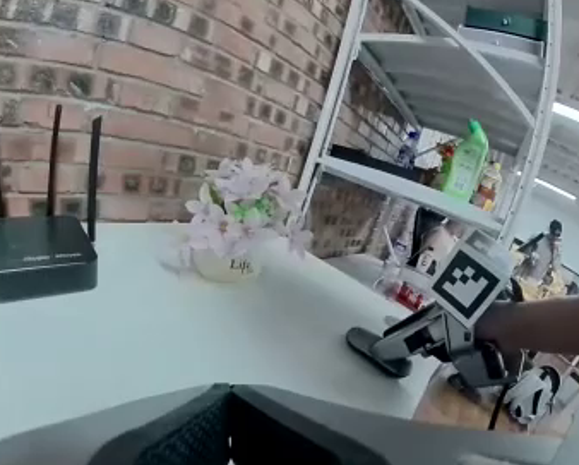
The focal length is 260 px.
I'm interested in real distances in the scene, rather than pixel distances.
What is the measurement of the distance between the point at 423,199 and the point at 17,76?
0.915 metres

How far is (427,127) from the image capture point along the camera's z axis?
1.461m

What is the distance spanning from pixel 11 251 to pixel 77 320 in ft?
0.419

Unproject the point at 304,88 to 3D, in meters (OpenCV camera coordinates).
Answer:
(0.058, -0.442, 0.768)

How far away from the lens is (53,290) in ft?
0.728

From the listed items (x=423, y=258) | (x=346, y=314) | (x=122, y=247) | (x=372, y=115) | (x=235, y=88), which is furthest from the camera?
(x=423, y=258)

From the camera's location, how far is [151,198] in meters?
0.536

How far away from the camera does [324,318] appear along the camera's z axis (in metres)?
0.427

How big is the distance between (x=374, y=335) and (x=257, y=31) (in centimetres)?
71.1

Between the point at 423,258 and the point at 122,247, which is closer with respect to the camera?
the point at 122,247

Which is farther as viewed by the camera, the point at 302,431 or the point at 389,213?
the point at 389,213

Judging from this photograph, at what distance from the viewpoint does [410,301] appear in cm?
101.4

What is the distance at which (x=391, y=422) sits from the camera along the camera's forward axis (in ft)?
0.227

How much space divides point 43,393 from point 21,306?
0.128m

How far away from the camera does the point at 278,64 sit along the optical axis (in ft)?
2.169

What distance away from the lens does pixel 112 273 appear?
0.318 meters

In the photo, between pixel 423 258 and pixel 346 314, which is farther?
pixel 423 258

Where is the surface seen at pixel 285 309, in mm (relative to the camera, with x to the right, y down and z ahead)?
(-4, 124, 410)

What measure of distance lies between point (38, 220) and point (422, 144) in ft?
6.287

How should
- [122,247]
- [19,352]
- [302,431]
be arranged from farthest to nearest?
[122,247], [19,352], [302,431]

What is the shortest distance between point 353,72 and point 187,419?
1118 millimetres

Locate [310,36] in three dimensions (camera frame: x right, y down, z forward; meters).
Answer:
(0.089, -0.586, 0.706)

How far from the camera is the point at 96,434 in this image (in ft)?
0.152
